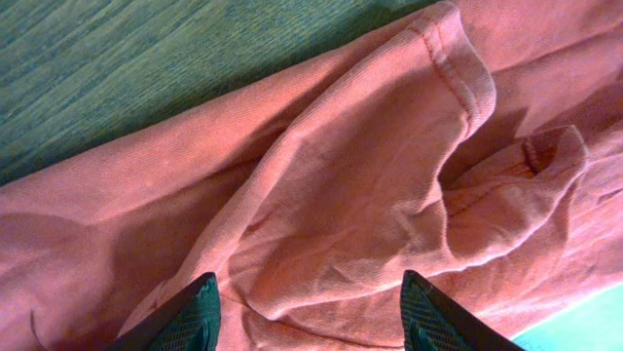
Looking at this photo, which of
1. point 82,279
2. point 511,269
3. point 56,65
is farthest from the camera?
point 511,269

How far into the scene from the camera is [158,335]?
0.06 m

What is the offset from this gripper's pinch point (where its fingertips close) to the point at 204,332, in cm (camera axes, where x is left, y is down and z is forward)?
(2.7, 0.8, -1.3)

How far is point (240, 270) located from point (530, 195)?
13.3cm

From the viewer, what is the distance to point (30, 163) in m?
0.12

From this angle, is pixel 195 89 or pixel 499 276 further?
pixel 499 276

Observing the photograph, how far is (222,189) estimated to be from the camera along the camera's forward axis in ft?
0.45

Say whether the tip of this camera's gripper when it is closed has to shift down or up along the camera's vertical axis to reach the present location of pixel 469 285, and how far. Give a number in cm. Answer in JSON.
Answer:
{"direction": "down", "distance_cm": 2.6}

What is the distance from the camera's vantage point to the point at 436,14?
11.7 cm

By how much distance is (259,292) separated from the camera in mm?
143

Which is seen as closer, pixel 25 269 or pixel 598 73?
pixel 25 269

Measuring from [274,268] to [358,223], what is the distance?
4.4 cm

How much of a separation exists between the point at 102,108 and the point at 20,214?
5.1cm

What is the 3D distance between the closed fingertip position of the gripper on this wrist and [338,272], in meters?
0.04

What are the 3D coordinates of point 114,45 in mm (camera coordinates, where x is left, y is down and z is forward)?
(73, -48, 115)

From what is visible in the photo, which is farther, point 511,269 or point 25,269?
point 511,269

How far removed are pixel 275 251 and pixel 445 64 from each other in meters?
0.10

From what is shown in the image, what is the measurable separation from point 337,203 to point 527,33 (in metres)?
0.11

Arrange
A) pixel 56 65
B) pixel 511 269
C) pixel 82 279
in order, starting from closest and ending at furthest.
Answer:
1. pixel 56 65
2. pixel 82 279
3. pixel 511 269

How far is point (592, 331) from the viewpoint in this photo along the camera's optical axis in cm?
23.4

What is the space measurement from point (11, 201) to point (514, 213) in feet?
0.66

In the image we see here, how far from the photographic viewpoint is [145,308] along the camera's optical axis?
13.9 cm

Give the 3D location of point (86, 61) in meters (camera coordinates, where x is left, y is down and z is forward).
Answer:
(0.084, -0.042, 0.115)

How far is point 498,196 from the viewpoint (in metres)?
0.14

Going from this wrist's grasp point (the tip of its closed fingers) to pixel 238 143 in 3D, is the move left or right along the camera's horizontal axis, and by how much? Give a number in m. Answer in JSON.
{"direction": "left", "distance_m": 0.029}

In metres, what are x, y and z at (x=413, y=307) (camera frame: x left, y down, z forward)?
(-0.027, 0.035, 0.084)

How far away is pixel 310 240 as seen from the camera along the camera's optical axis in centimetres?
13.8
